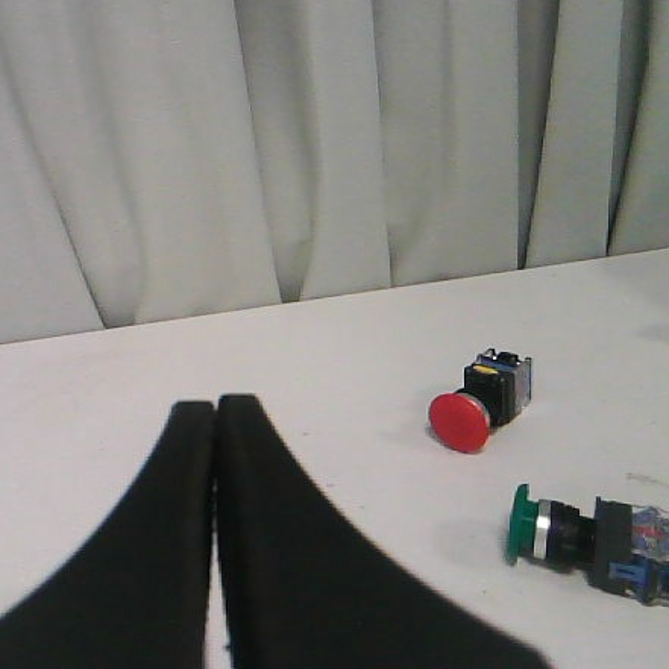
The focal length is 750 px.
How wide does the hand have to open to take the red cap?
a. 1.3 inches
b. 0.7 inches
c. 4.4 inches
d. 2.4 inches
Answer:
a.
